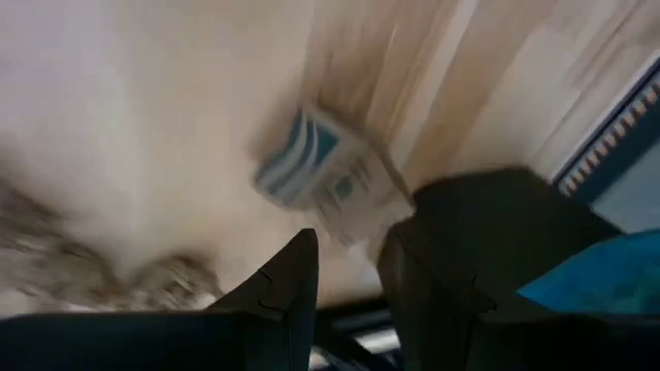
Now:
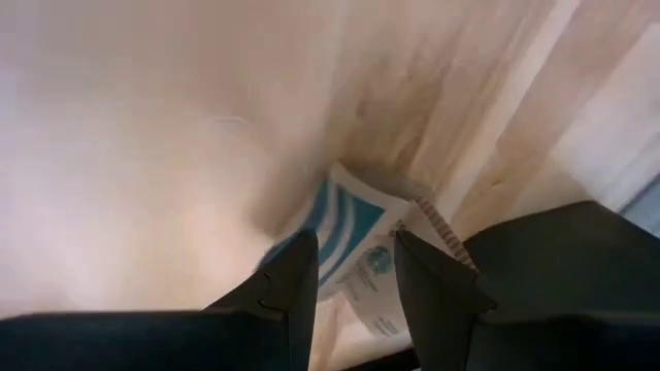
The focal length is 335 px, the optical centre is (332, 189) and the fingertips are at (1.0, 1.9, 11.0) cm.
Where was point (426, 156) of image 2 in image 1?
[377, 109]
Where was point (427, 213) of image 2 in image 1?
[382, 160]
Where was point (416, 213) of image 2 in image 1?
[371, 154]
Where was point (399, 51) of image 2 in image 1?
[353, 22]
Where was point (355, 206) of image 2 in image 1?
[318, 134]
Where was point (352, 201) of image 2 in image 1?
[316, 130]
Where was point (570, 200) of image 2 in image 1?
[505, 162]
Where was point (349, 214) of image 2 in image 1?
[314, 140]
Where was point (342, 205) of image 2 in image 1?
[310, 133]
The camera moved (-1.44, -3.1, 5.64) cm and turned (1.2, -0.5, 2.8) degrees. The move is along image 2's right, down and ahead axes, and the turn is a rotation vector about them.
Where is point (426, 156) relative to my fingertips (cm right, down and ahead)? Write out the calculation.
Match in image 1: (377, 109)
Lens distortion: small
Corrected for the turn = (377, 109) rotated by (-1.2, 0.5, -2.8) degrees = (376, 114)
Disparity in x = 376 - 426 = -50 px
Pixels from centre = 376 - 332 = 44 px
Depth = (focal length × move right - pixels from centre × move ahead) / disparity = (335 × (-1.44) - 44 × 5.64) / (-50) = (-482.4 - 248.16) / (-50) = -730.56 / (-50) = 14.6 cm
Right of the camera = (x - centre x) × depth / focal length = (426 - 332) × 14.6 / 335 = 4.1 cm
Down from the camera = (y - centre y) × depth / focal length = (156 - 189) × 14.6 / 335 = -1.4 cm
Offset = (right, down, depth) - fingertips = (4.1, -1.4, 14.6) - (1.0, 1.9, 11.0) = (3.1, -3.3, 3.6) cm
Between the fingers? no
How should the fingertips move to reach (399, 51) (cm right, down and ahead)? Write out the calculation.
Match in image 1: (353, 22)
Lens distortion: small
Corrected for the turn = (353, 22) rotated by (-1.2, 0.5, -2.8) degrees = (348, 30)
Disparity in x = 348 - 399 = -51 px
Pixels from centre = 348 - 332 = 16 px
Depth = (focal length × move right - pixels from centre × move ahead) / disparity = (335 × (-1.44) - 16 × 5.64) / (-51) = (-482.4 - 90.24) / (-51) = -572.64 / (-51) = 11.2 cm
Right of the camera = (x - centre x) × depth / focal length = (399 - 332) × 11.2 / 335 = 2.2 cm
Down from the camera = (y - centre y) × depth / focal length = (51 - 189) × 11.2 / 335 = -4.6 cm
Offset = (right, down, depth) - fingertips = (2.2, -4.6, 11.2) - (1.0, 1.9, 11.0) = (1.2, -6.5, 0.2) cm
Between the fingers? no
